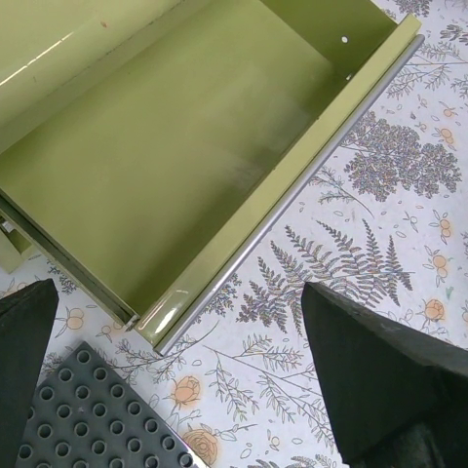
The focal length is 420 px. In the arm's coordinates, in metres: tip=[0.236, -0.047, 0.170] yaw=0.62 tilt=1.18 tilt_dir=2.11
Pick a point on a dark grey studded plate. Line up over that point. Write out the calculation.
Dark grey studded plate: at (94, 426)
Where the gripper would land: (166, 302)
Gap right in the picture ≈ -0.029 m
Gap up in the picture ≈ -0.063 m
Picture right, in the arm's axes = (cos(yaw), sin(yaw)) = (cos(0.62), sin(0.62)) = (0.814, 0.581)
Picture up, in the arm's axes = (-sin(yaw), cos(yaw)) = (-0.581, 0.814)
Move = gap right × picture right + gap up × picture up = -0.029 × (0.814, 0.581) + (-0.063) × (-0.581, 0.814) = (0.013, -0.068) m
New position = tip + move = (0.236, -0.047) + (0.013, -0.068) = (0.249, -0.115) m
Distance to move = √(0.013² + (-0.068)²) = 0.069 m
Lined up to begin with (within 0.02 m)? 0.069 ≥ 0.02, so no
